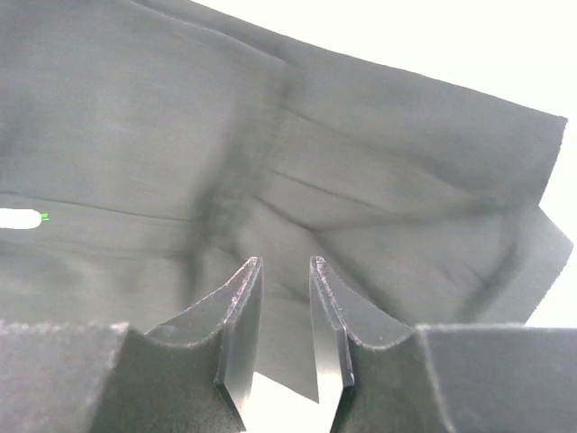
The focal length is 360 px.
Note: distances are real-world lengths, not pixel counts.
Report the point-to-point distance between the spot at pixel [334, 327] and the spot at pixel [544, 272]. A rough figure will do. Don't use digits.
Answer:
two hundred twenty-five millimetres
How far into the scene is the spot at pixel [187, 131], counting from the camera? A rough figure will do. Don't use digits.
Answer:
two hundred eighty-seven millimetres
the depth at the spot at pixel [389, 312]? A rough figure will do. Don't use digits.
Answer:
two hundred seventy-two millimetres
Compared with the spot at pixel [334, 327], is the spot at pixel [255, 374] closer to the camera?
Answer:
nope
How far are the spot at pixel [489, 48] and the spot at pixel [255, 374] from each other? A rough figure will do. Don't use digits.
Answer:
three hundred eleven millimetres
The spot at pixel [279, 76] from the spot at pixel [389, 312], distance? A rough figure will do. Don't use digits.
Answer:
one hundred ninety-five millimetres
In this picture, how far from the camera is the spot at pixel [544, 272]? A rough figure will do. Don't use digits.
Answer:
two hundred thirty-four millimetres
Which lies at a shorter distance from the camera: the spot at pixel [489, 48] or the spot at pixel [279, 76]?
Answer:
the spot at pixel [489, 48]
